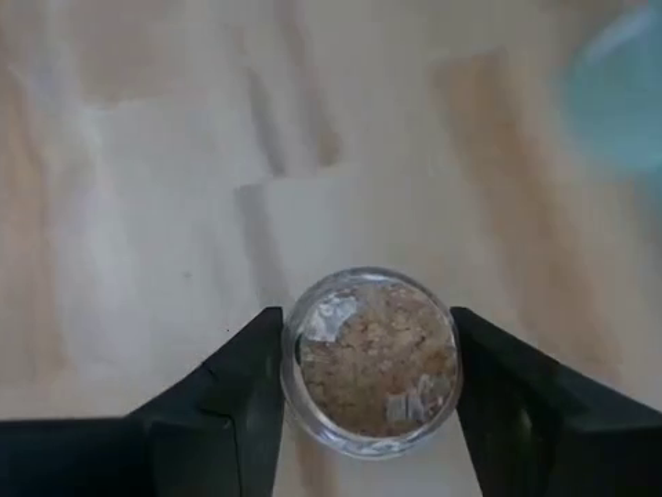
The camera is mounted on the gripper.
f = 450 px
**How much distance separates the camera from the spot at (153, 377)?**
14.2 cm

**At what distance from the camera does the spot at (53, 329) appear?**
14.2 cm

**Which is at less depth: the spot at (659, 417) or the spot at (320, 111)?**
the spot at (659, 417)

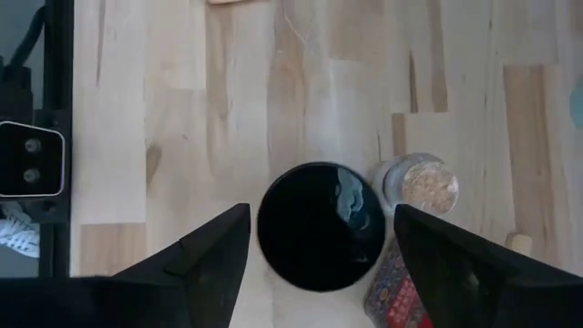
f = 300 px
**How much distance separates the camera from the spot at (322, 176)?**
10.0 cm

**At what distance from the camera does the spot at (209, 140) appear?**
21.2 cm

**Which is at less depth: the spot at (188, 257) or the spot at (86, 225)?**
the spot at (188, 257)

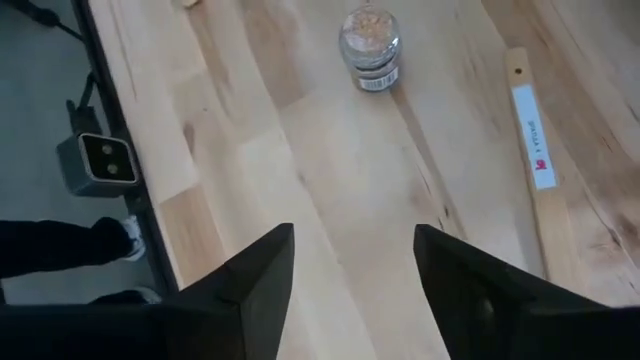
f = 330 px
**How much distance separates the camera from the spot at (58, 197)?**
128.9 cm

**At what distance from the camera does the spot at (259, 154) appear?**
27.2 cm

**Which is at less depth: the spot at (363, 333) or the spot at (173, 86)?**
the spot at (363, 333)

